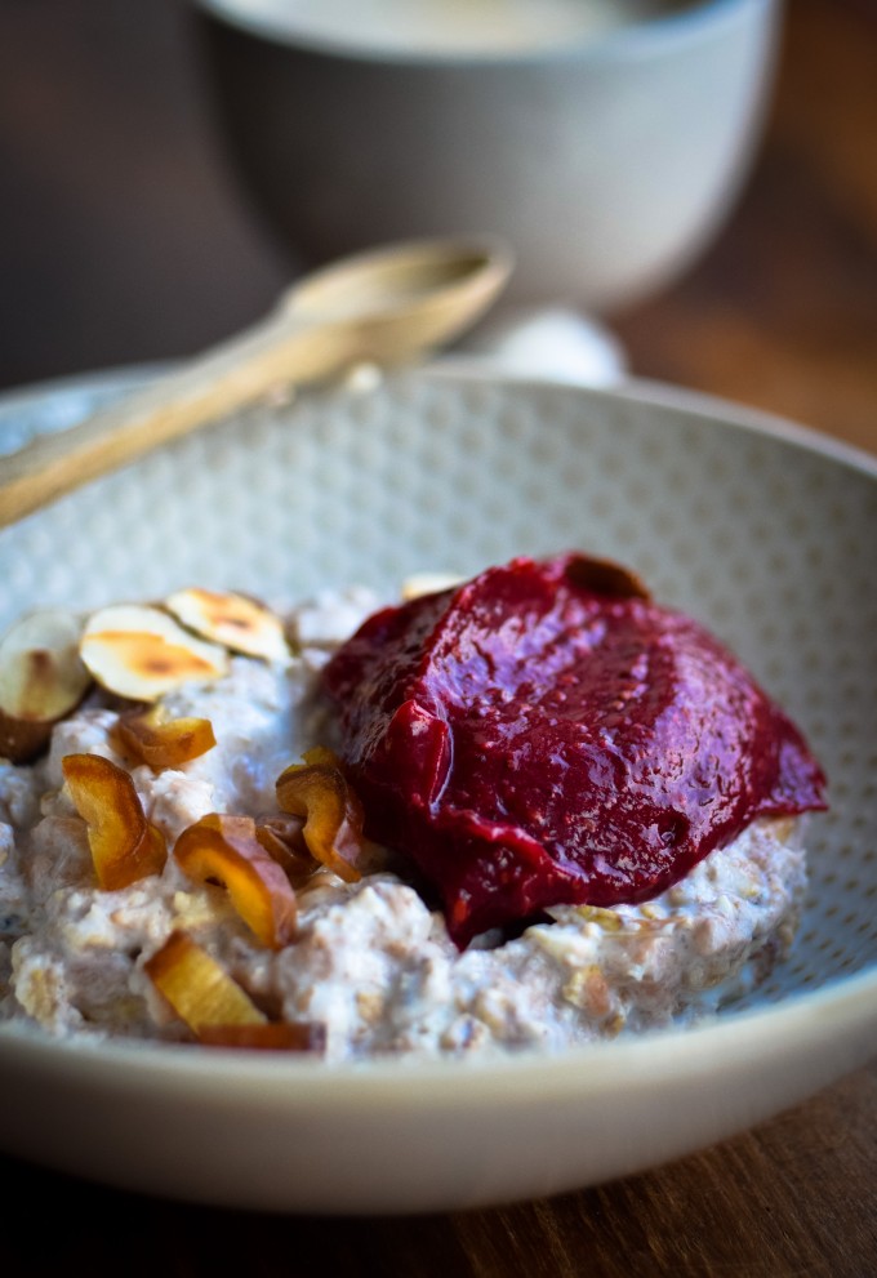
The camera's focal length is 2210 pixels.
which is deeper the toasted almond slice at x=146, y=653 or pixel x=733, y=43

pixel x=733, y=43

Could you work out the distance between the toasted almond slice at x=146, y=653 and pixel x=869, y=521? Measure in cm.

11.0

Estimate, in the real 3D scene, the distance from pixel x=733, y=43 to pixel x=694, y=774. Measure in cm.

19.1

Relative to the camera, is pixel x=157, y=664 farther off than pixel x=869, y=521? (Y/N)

N

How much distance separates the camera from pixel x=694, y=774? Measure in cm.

26.7

